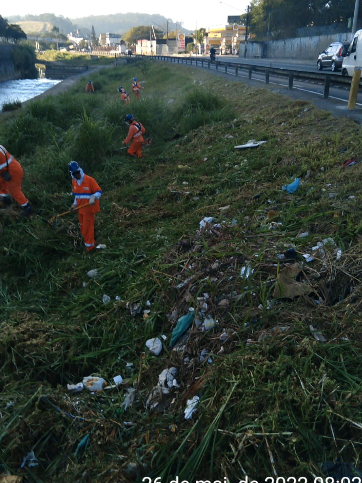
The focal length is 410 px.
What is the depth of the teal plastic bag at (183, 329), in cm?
378.5
